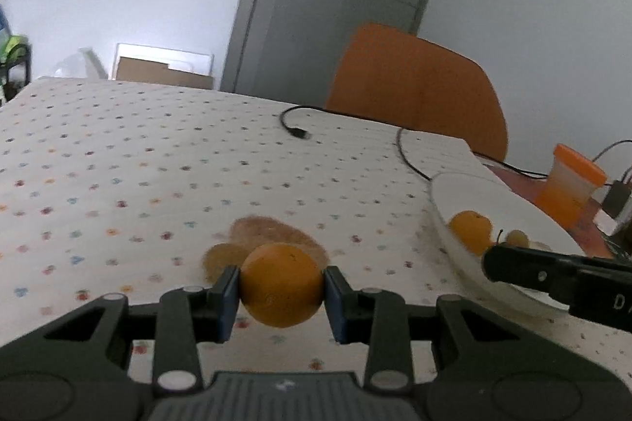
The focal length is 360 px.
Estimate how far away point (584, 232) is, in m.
0.443
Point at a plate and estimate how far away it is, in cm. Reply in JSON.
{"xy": [453, 191], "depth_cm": 33.2}
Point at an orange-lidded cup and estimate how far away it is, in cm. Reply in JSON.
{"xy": [573, 181], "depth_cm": 39.2}
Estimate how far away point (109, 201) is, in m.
0.235
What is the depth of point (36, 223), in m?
0.194
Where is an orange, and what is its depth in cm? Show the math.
Location: (280, 284)
Endpoints: (281, 243), (281, 327)
Size in the image = 327 - 243 = 84 px
Actual size ≈ 3.3 cm
Distance from the camera = focal length · actual size / size in the image = 360 · 3.3 / 84 = 14.1 cm
